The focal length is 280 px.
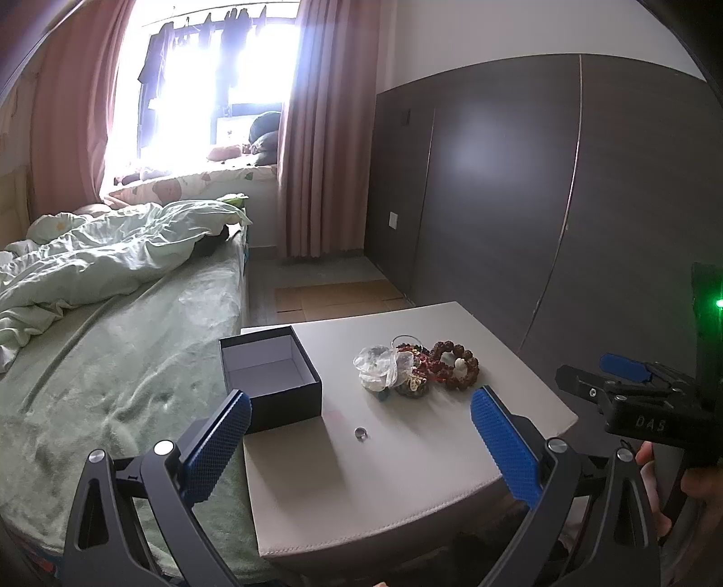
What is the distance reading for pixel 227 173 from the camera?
4.771 ft

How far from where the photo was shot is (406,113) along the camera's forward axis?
1.20m

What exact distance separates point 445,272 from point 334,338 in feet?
2.75

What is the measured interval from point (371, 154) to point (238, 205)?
0.94m

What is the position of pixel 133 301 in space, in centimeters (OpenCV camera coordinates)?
(-53.3, -1.8, 48.8)

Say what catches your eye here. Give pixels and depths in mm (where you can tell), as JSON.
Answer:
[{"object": "white table", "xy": [407, 479], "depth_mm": 251}, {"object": "small silver ring", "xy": [360, 434]}, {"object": "brown bead bracelet", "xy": [457, 366]}, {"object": "bed", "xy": [113, 361]}, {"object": "clear plastic bag", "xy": [377, 366]}, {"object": "open black box", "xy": [271, 375], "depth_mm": 366}]

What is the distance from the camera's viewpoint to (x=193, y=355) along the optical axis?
379 millimetres

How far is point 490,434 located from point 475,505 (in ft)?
0.91

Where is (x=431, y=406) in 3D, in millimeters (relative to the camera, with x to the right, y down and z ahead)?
(93, 129, 346)

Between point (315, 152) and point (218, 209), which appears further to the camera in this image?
point (315, 152)

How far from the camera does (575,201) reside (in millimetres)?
535

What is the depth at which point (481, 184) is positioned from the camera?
0.87 metres

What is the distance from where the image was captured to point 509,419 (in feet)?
0.27

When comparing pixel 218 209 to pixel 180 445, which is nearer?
pixel 180 445

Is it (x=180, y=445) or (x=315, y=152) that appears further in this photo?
(x=315, y=152)

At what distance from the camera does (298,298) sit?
144.6 centimetres

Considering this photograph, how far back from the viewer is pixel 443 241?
1145mm

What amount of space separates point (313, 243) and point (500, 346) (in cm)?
149.7
